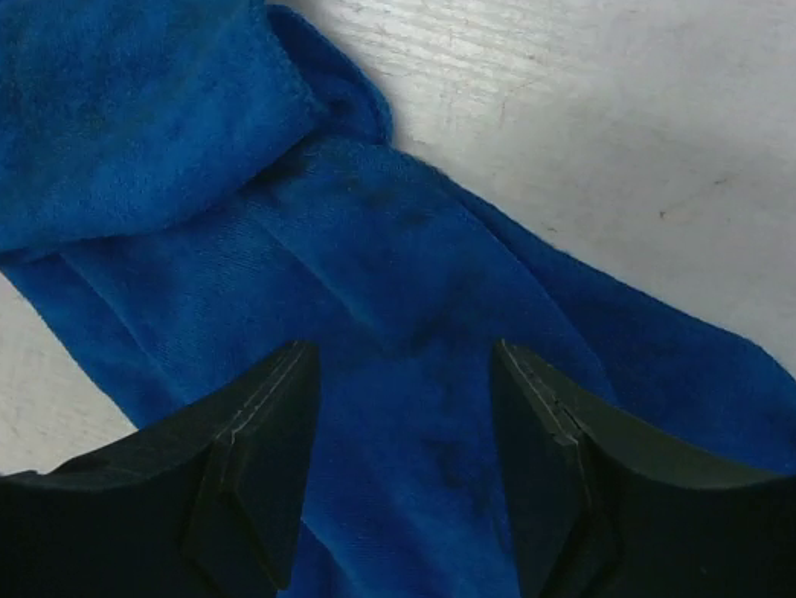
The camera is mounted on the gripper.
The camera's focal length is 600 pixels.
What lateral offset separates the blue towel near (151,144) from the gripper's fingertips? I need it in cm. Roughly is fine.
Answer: 7 centimeters left
